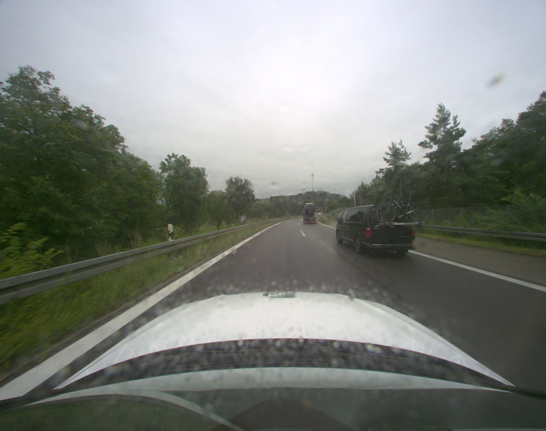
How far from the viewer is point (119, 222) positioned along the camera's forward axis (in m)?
9.78

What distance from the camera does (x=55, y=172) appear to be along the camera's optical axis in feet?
28.6

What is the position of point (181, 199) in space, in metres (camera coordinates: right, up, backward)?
(-13.34, 2.09, -28.57)

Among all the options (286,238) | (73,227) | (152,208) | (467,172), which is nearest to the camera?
(73,227)

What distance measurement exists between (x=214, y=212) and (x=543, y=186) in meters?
64.6

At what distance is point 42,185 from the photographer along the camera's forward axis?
808cm

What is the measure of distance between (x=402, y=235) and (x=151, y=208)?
17.5 metres

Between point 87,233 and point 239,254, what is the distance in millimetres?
5940

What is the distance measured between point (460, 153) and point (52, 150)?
89.7ft

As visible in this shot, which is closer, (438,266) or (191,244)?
(438,266)

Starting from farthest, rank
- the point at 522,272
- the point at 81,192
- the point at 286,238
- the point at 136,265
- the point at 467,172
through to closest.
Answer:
1. the point at 467,172
2. the point at 286,238
3. the point at 81,192
4. the point at 522,272
5. the point at 136,265

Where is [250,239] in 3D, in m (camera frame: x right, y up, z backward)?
(-1.69, -1.60, -12.93)

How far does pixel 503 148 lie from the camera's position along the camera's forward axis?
38.0ft

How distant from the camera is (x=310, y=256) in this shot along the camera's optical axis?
24.4 feet

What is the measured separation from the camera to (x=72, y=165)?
750cm

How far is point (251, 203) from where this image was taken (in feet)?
131

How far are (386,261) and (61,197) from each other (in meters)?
11.1

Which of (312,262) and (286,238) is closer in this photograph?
(312,262)

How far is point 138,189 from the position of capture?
16830mm

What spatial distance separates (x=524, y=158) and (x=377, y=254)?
12.2 m

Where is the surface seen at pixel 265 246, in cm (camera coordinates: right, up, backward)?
(-54, -156, -1007)

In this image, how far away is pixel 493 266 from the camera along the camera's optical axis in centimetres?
591
